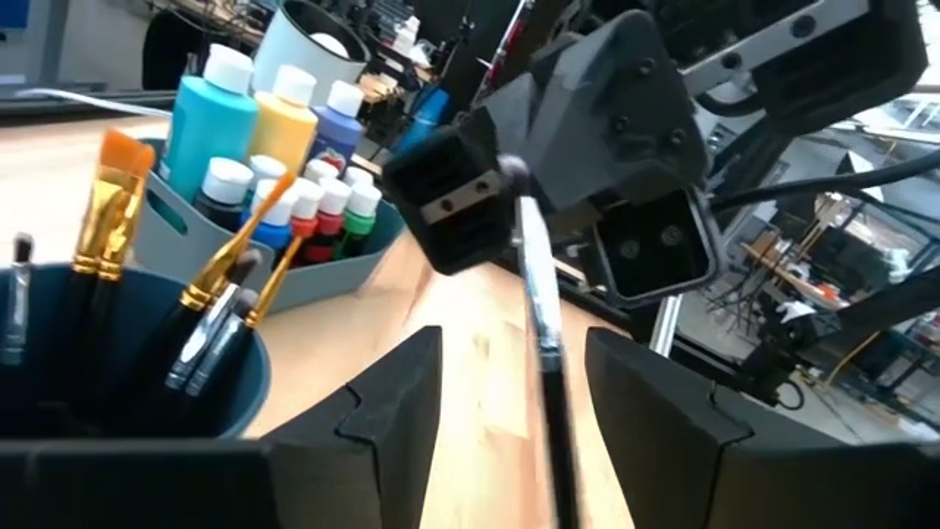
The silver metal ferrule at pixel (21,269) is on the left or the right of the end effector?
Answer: left
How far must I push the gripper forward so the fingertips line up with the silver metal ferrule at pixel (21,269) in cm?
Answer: 3.8 centimetres
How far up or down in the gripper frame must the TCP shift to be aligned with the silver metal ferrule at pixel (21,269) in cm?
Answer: up: 0.6 centimetres
